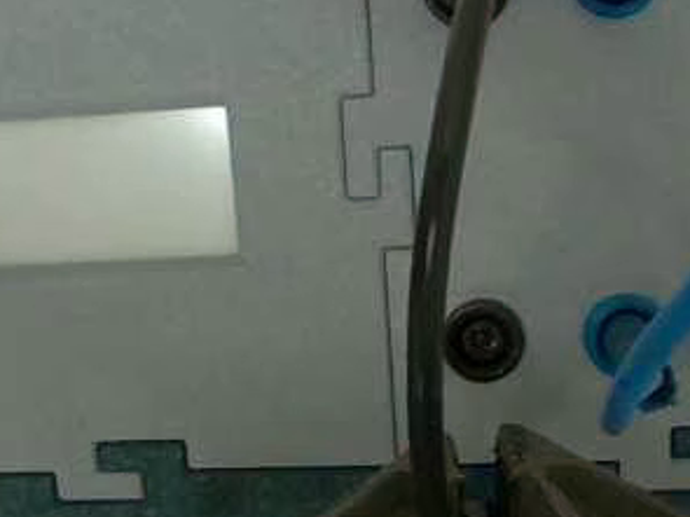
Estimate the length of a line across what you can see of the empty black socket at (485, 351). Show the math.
Physical span ≈ 1.4 cm
Edge pixels: (485, 300), (485, 382)
Span in pixels = 382 - 300 = 82 px
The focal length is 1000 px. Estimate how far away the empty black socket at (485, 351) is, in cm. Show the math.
Distance = focal length * physical span / span in pixels = 1000 * 1.4 / 82 = 17.1 cm
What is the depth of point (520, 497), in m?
0.118
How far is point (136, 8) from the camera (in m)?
0.163
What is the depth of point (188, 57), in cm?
16.4
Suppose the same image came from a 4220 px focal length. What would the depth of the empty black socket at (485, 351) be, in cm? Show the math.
Distance = focal length * physical span / span in pixels = 4220 * 1.4 / 82 = 72.0 cm
